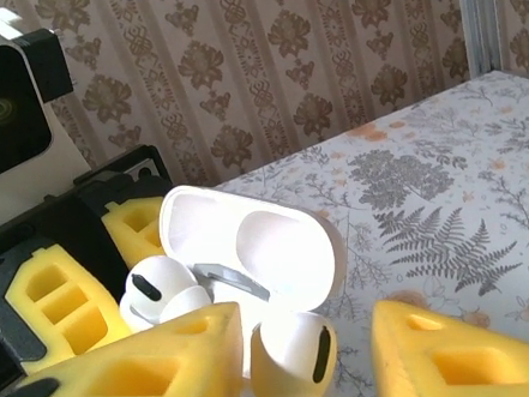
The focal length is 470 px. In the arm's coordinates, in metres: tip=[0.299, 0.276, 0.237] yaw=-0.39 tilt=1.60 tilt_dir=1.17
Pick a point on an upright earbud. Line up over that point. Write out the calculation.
Upright earbud: pixel (289, 356)
Where the gripper would land: (308, 324)
Offset right in the image: about -0.004 m
Offset up in the image: about -0.006 m
Image right, in the arm's axes = (cos(yaw), sin(yaw)) = (cos(-0.39), sin(-0.39)) = (0.925, -0.380)
Image up, in the arm's axes = (-sin(yaw), cos(yaw)) = (0.380, 0.925)
Move = offset right * image right + offset up * image up = -0.004 * (0.925, -0.380) + (-0.006) * (0.380, 0.925) = (-0.006, -0.004) m
New position = tip + move = (0.299, 0.276) + (-0.006, -0.004) = (0.293, 0.272) m
Distance to move = sqrt((-0.006)^2 + (-0.004)^2) = 0.007 m
Lined up already (within 0.02 m)? 0.007 < 0.02, so yes
